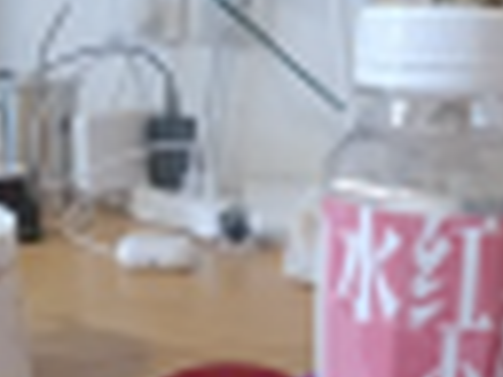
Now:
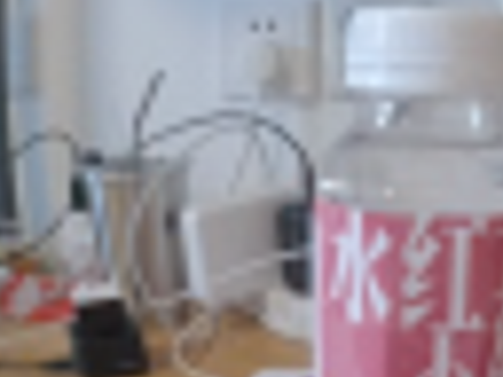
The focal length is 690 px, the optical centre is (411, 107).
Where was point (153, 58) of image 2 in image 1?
out of view
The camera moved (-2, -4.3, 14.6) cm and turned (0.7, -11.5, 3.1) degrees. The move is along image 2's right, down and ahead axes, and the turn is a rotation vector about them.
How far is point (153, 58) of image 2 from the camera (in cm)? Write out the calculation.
Match in image 1: out of view, so can't triangulate
Depth by eye ~ 57.0 cm
